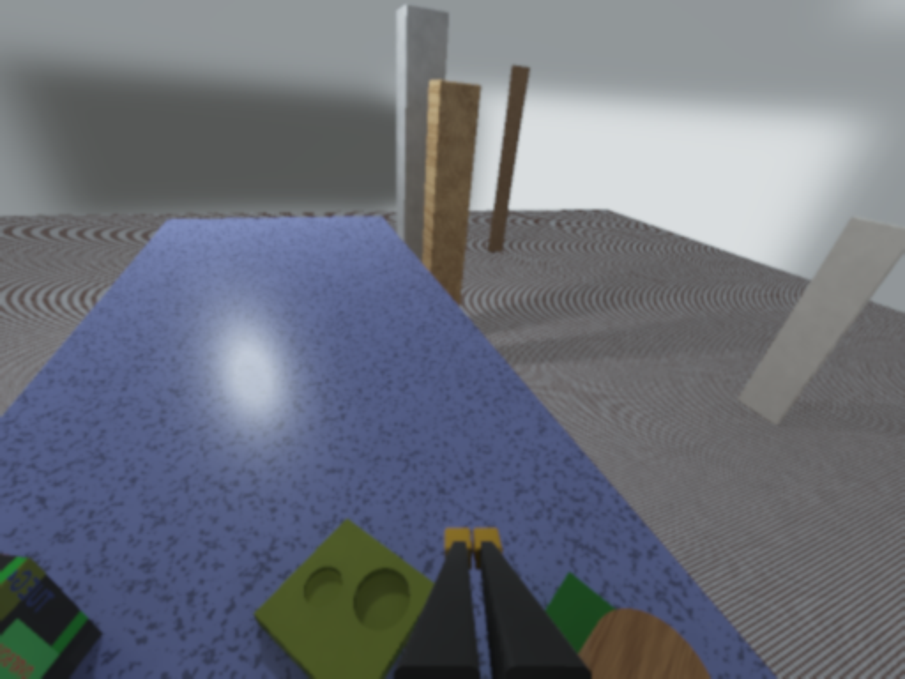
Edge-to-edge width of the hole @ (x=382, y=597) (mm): 37 mm
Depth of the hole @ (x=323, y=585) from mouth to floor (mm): 5 mm
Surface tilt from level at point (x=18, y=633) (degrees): 90 deg
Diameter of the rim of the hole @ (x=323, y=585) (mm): 25 mm
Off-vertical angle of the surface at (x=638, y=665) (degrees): 90 deg
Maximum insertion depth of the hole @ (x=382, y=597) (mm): 8 mm
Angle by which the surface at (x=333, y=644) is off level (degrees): 0 deg
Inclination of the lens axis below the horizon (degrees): 32 deg
